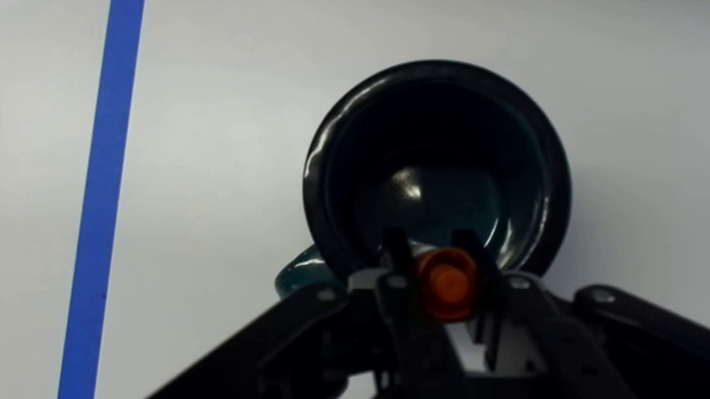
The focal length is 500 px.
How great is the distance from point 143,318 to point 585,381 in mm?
268

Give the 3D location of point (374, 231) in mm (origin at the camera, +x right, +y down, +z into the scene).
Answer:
(10, 17, 267)

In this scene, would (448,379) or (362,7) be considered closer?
(448,379)

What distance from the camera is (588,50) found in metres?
0.29

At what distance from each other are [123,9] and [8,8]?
0.275 ft

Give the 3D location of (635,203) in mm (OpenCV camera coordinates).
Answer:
(152, 2, 276)

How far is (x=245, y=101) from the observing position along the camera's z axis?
12.02 inches

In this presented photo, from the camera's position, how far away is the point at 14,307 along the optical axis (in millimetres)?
302

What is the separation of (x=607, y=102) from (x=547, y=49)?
0.04 metres

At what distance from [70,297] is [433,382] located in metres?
0.29

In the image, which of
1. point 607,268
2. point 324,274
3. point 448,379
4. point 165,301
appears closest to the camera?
point 448,379

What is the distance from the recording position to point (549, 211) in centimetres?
19.0

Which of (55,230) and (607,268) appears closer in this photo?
(607,268)

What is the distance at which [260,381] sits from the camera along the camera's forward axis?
3.62 inches

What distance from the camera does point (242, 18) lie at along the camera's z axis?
312 mm

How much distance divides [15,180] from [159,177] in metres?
0.10

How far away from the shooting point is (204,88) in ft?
1.01

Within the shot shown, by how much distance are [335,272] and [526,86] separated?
0.563 feet

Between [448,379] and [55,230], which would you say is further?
[55,230]

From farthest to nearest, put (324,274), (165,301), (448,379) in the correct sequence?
1. (165,301)
2. (324,274)
3. (448,379)

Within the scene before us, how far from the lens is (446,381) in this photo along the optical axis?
85 mm

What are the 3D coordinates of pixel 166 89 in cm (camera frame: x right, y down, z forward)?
(-12.0, -7.0, 31.1)

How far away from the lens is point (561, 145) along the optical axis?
7.57 inches
